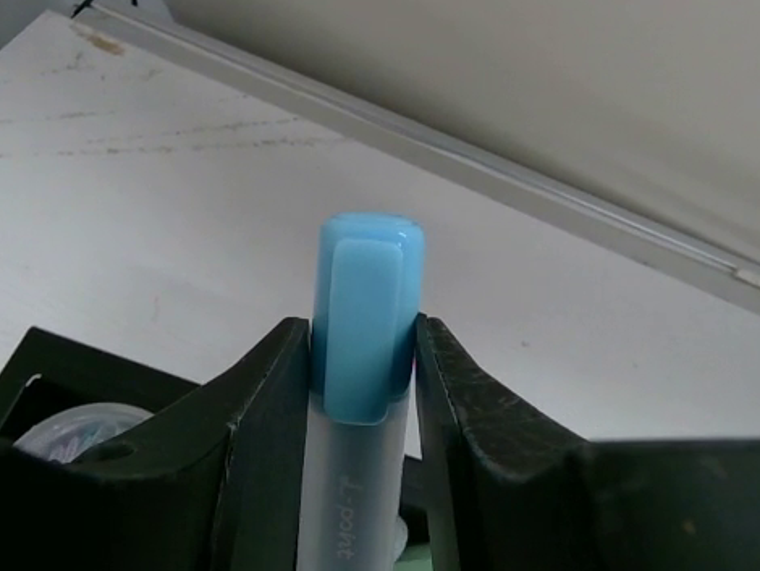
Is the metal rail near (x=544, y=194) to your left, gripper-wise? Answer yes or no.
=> no
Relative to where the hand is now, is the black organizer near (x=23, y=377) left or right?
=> left
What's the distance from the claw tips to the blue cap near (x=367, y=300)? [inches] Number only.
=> 0.7
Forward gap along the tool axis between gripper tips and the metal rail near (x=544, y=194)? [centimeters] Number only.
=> 23.0
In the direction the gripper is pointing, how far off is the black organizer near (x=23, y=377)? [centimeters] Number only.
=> 1.8
